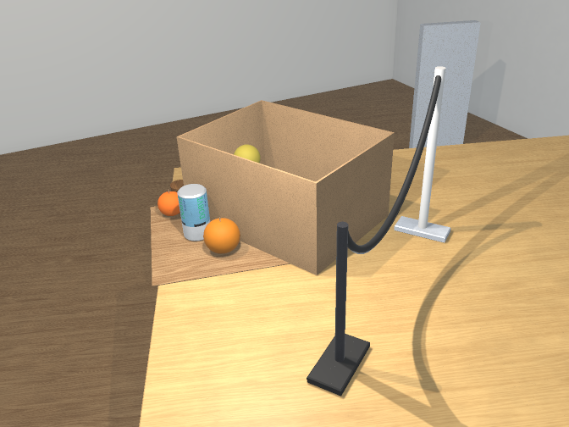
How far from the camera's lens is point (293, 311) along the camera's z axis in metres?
1.052

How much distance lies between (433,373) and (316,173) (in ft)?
2.173

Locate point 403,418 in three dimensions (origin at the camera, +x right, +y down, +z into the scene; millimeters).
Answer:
(183, 316, 832)

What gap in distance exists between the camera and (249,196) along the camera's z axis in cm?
117.5

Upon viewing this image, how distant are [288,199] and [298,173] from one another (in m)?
0.381

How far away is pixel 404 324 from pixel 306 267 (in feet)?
0.812

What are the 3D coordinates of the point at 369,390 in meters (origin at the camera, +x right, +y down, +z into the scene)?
(0.138, 0.289, 0.880)

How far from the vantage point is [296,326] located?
1.015m

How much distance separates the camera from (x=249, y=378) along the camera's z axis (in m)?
0.912

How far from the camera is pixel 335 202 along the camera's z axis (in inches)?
43.74

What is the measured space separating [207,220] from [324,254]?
0.977ft

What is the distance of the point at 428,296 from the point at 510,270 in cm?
20.3

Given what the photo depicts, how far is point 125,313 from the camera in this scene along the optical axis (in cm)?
220.5

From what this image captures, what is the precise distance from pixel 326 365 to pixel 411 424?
0.540 ft

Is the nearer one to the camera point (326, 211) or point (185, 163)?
point (326, 211)

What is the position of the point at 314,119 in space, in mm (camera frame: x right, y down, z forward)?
(75, -235, 1354)

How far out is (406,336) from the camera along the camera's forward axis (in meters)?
0.982

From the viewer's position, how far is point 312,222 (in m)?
1.082

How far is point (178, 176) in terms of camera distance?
1.569 m
